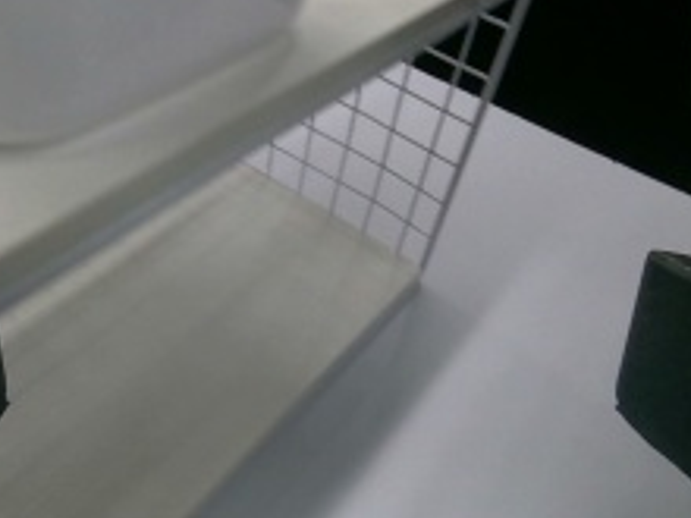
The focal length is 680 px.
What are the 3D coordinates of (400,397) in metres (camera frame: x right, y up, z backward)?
(0.028, -0.073, -0.363)

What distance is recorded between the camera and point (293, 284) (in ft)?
1.267

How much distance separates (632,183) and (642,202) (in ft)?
0.075

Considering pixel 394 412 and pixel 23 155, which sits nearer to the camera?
pixel 23 155

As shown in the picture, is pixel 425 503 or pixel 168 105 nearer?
pixel 168 105

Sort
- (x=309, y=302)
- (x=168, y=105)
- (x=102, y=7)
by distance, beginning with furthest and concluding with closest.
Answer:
(x=309, y=302) → (x=168, y=105) → (x=102, y=7)

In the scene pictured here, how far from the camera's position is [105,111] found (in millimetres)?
150

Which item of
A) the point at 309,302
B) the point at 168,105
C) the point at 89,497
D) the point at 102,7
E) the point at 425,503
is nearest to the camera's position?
the point at 102,7

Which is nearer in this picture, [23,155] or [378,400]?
[23,155]

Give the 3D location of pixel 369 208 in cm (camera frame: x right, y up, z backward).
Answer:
(1.3, 3.0, -42.3)

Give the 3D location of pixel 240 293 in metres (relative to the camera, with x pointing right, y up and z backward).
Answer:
(-0.059, -0.019, -0.373)

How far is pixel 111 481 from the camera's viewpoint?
0.282m

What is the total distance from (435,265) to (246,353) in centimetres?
15.0

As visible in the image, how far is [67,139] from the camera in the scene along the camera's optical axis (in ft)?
0.479

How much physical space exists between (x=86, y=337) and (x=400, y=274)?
7.20 inches

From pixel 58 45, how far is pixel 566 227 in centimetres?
42.0

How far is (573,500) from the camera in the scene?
339mm

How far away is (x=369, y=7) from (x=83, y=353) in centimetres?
21.4

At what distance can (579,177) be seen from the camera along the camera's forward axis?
0.543 metres

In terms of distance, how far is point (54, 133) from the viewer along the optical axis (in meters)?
0.142

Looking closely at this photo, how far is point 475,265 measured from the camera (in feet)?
1.472

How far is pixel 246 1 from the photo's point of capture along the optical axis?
0.174 metres

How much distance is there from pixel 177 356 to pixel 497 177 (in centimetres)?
29.3
